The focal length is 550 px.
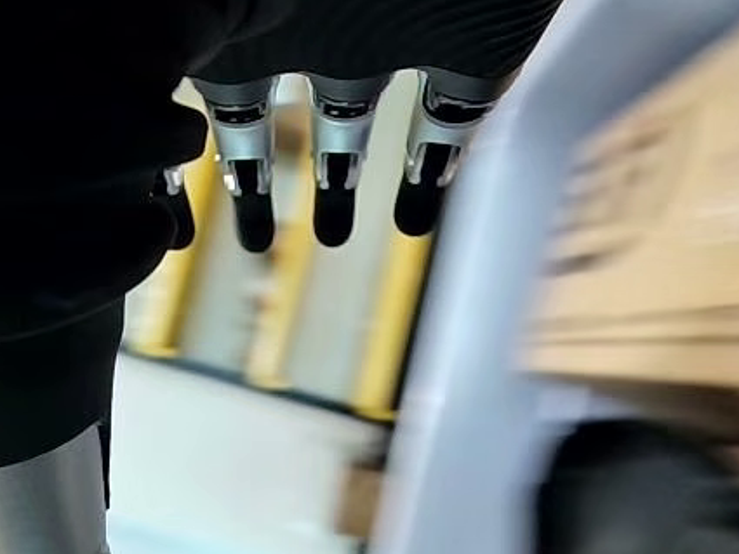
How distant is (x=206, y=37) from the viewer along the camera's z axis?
0.225 ft

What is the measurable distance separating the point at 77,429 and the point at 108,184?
44mm

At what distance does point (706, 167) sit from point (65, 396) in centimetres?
26.3

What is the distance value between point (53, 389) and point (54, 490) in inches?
0.92

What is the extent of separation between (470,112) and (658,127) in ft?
0.673

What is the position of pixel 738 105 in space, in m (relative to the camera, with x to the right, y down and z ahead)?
(0.147, -0.068, 0.249)

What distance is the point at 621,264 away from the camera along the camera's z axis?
0.925ft

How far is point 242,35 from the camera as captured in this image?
0.252 ft

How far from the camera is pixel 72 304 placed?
0.064 metres

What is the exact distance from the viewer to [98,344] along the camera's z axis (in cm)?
8.0

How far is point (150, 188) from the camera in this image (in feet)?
0.237

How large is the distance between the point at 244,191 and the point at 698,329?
0.570 feet

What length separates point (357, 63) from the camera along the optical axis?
0.099 m

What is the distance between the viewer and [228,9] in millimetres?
69

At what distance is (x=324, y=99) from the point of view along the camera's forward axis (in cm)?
13.9

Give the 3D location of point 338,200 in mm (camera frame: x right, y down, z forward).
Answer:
(-10, -23, 171)

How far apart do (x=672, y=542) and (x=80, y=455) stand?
0.665ft

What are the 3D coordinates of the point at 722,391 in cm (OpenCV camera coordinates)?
(12.1, 4.0, 20.1)
